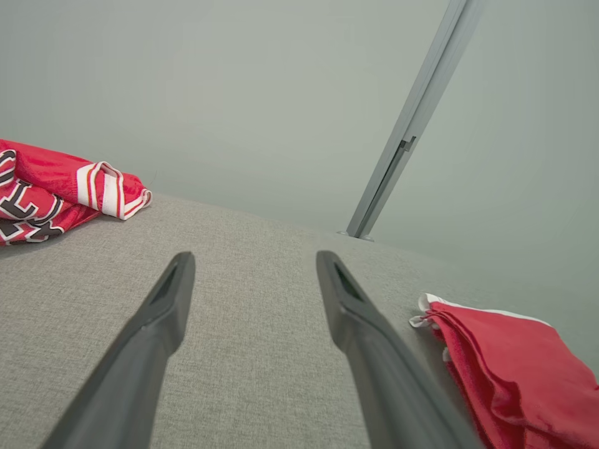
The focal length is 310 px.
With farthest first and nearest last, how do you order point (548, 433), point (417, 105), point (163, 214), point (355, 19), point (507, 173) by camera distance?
point (507, 173) → point (417, 105) → point (355, 19) → point (163, 214) → point (548, 433)

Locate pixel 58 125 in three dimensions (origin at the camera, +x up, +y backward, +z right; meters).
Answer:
(0.213, -0.596, -0.517)

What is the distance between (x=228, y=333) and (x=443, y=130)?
66.2cm

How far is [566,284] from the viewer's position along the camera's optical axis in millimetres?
955

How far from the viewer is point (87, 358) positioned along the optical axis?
183 millimetres

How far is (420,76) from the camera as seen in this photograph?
0.639m

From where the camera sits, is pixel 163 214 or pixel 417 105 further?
pixel 417 105

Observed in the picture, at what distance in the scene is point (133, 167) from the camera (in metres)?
0.660

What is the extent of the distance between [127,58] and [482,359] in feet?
2.307

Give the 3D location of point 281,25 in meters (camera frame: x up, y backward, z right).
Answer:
(0.370, -0.561, -0.032)

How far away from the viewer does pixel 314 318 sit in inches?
11.02

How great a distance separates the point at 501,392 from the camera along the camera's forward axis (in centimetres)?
22.5

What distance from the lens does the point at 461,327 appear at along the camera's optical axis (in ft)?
0.881

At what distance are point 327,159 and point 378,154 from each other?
113mm

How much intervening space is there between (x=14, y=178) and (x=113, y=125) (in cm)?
43.4

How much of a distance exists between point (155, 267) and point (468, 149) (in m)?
0.716

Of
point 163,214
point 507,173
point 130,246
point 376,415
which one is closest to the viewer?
point 376,415

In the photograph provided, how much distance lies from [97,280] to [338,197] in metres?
0.588

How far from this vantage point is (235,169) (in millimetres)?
691

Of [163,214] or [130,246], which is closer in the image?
[130,246]

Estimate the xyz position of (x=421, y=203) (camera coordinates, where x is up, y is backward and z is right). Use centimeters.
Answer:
(5.1, -79.3, 29.5)

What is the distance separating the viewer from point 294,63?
1.958 feet

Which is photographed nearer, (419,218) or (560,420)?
(560,420)
